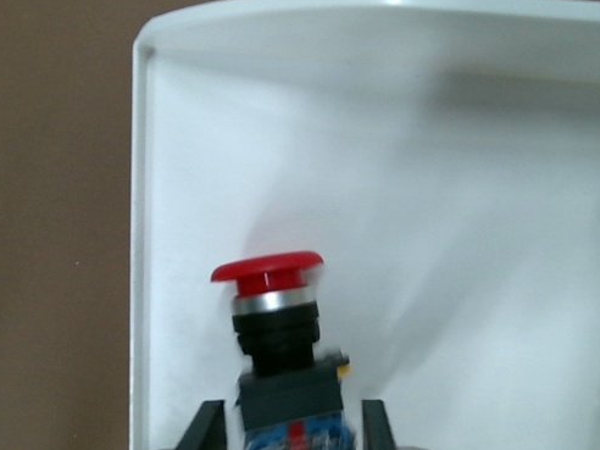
> Does the camera see the point at (162, 61) from a shorter distance than the point at (67, 357)? Reply YES or NO.
YES
> What's the distance to the red button near (277, 272) from the camera position?
15.7 centimetres
> how far away is the red button near (277, 272) from the point at (181, 26)
8.4 centimetres
> Work out how far the point at (362, 289) is from the camera's viewpoint.
18.3 centimetres
> Say whether the point at (181, 26) sits closer to the lens than the point at (296, 226) does. Reply YES or NO.
YES
> Could you check if the point at (317, 356) is closer to the camera than 42 centimetres? Reply YES or NO.
YES
